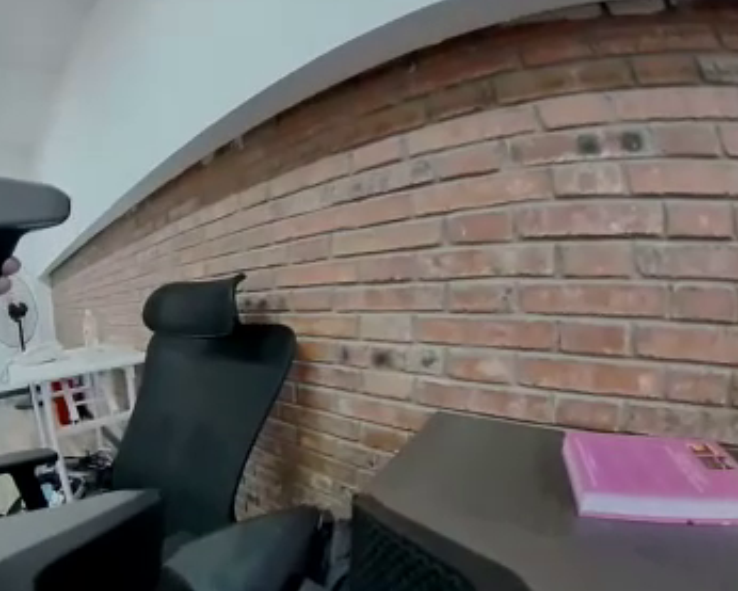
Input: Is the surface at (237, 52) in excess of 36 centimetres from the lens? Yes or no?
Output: yes
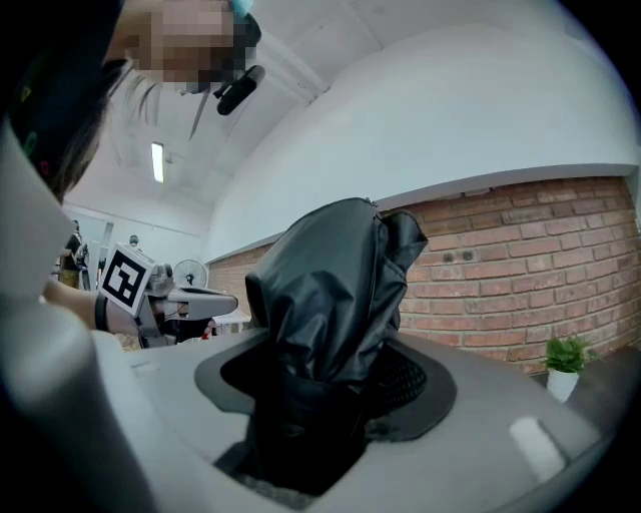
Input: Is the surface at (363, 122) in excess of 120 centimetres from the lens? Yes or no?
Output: no
